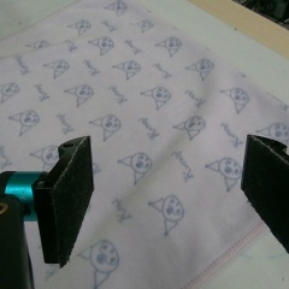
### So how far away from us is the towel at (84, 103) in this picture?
Approx. 10.3 inches.

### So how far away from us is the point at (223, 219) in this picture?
Approx. 7.8 inches.

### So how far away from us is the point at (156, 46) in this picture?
Approx. 12.3 inches.

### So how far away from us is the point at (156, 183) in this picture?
Approx. 8.5 inches.

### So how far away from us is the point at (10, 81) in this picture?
Approx. 11.2 inches.

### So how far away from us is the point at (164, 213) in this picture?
Approx. 8.0 inches.

